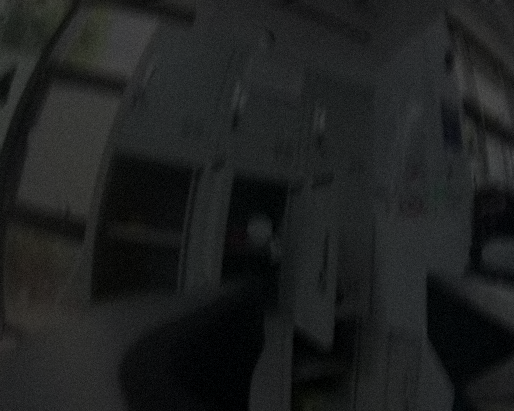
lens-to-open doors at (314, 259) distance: 23.9 inches
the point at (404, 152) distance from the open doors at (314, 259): 28.9 inches
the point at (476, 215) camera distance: 58.3 inches
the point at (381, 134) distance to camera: 37.2 inches
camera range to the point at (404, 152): 37.2 inches
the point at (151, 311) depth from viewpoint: 2.8 inches
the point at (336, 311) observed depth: 30.4 inches
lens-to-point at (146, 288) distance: 40.8 inches
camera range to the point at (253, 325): 3.6 inches
